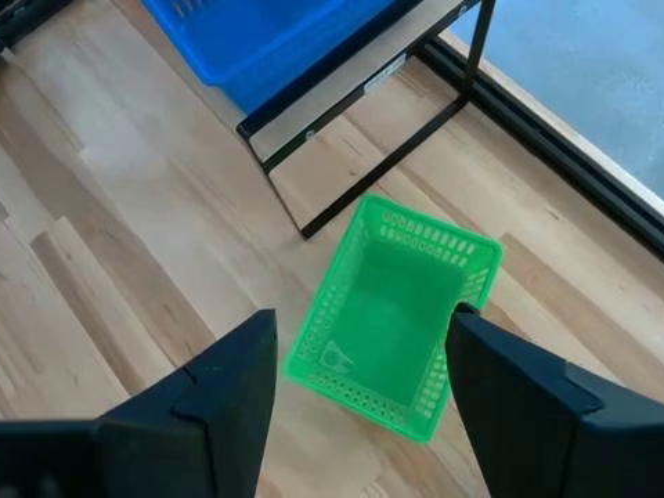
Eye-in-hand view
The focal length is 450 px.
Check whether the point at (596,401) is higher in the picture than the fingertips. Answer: no
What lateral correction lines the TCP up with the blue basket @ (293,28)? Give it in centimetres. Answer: 2.5 cm left
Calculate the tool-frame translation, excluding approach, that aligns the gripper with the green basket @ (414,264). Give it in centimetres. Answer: 6.8 cm right / 9.3 cm down
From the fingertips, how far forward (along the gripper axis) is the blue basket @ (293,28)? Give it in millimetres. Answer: approximately 148 mm
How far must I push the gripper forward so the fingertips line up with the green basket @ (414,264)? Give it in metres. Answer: approximately 0.264 m
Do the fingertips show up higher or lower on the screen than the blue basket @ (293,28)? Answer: lower
